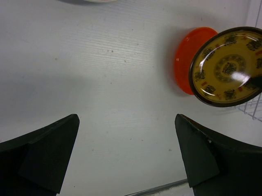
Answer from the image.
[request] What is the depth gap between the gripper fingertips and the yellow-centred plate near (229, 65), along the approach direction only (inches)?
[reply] 6 inches or so.
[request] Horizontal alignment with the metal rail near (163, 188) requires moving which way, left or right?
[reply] Pretty sure it's right.
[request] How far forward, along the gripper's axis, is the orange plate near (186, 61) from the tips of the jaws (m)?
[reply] Roughly 0.21 metres.
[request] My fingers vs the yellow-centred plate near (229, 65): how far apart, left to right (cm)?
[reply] Around 19 centimetres to the right.
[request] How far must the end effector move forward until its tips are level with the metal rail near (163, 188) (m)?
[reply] Close to 0.01 metres.
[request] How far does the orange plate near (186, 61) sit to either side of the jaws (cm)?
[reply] It's 13 centimetres to the right.
